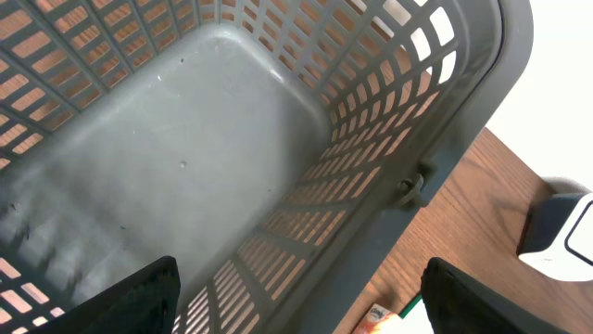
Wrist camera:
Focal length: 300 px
**With a tolerance of 47 millimetres, is the gripper pointed at the grey basket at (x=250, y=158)? (yes/no)**
No.

**What is the remaining forward travel for the fingers to reach the grey basket?**
277 millimetres.

